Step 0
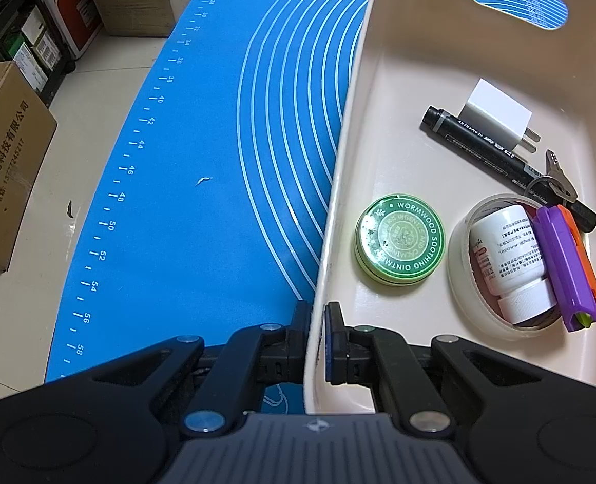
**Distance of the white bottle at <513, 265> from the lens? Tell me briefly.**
Somewhere near 175 millimeters.

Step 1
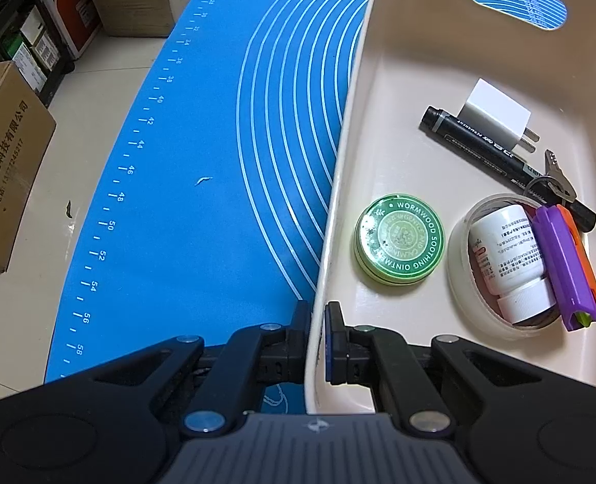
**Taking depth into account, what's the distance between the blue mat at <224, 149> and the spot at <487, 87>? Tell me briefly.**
Close to 184 millimeters.

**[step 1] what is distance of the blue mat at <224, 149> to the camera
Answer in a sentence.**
I'd say 238 millimeters.

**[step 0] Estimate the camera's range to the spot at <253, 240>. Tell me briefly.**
Close to 219 millimeters.

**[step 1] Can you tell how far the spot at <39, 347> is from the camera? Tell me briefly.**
Somewhere near 613 millimeters.

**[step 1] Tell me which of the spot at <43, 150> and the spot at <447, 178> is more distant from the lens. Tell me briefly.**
the spot at <43, 150>

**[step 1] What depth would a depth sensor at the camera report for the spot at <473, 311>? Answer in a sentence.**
Its depth is about 189 millimeters.

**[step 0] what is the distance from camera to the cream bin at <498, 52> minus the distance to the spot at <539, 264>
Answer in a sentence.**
It's 67 millimeters deeper.

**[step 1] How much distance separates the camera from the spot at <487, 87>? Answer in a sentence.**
The camera is 227 millimeters from the spot at <487, 87>.

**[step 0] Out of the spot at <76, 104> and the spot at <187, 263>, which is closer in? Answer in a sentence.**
The spot at <187, 263> is closer to the camera.

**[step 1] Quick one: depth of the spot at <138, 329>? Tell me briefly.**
200 millimeters or so.

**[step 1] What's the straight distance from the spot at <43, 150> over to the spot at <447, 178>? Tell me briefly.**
About 875 millimeters.

